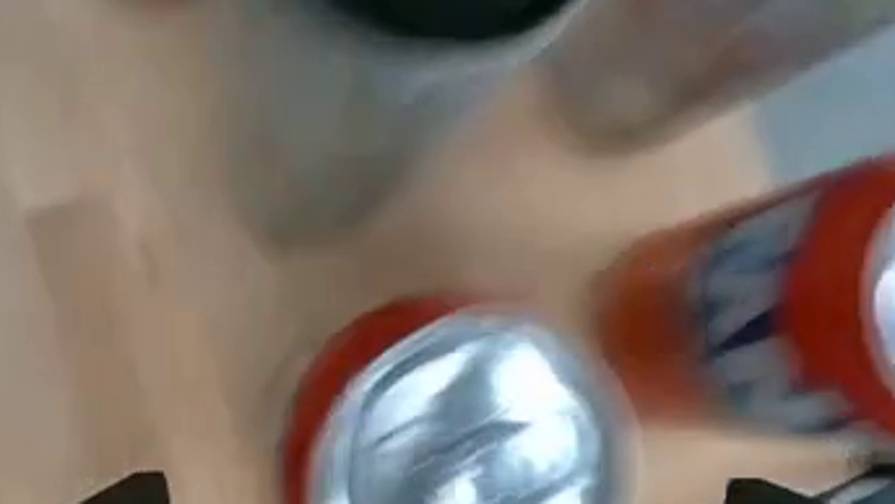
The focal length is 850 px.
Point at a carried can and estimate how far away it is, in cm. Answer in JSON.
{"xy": [888, 307], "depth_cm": 15.9}
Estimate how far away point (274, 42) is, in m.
0.120
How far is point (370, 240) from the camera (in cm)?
26.1
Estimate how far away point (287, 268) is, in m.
0.256
